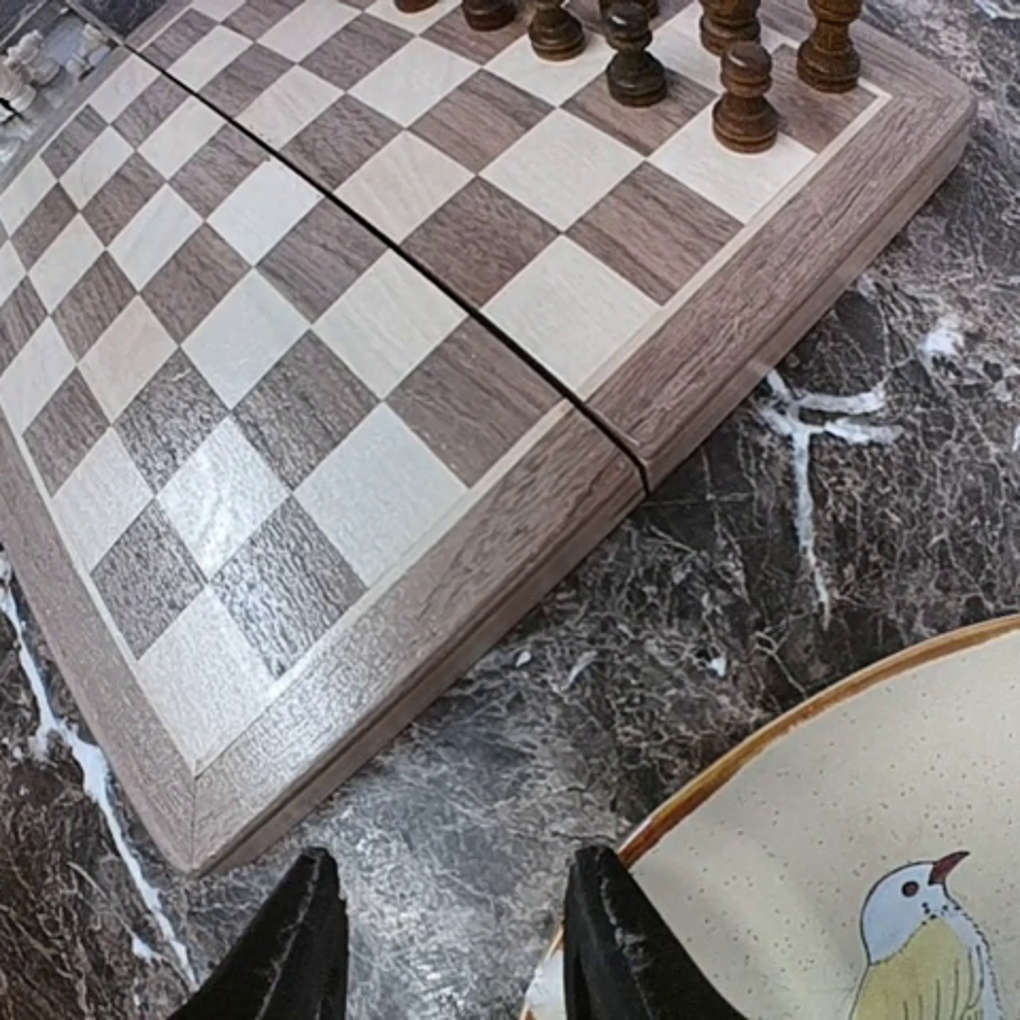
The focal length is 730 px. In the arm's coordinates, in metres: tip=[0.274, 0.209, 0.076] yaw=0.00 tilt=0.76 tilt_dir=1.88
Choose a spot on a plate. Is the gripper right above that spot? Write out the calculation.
Plate: at (897, 787)
Where the gripper would land: (539, 813)
Offset right in the image ≈ 0.078 m
Offset up in the image ≈ 0.003 m
Image right, in the arm's axes = (cos(yaw), sin(yaw)) = (cos(0.00), sin(0.00)) = (1.000, 0.000)
Image up, in the arm's axes = (-sin(yaw), cos(yaw)) = (0.000, 1.000)
Move = offset right × image right + offset up × image up = 0.078 × (1.000, 0.000) + 0.003 × (0.000, 1.000) = (0.078, 0.003) m
Target = tip + move = (0.274, 0.209) + (0.078, 0.003) = (0.352, 0.212) m
Length of the move = √(0.078² + 0.003²) = 0.078 m
Lined up (within 0.02 m)? 0.078 ≥ 0.02, so no
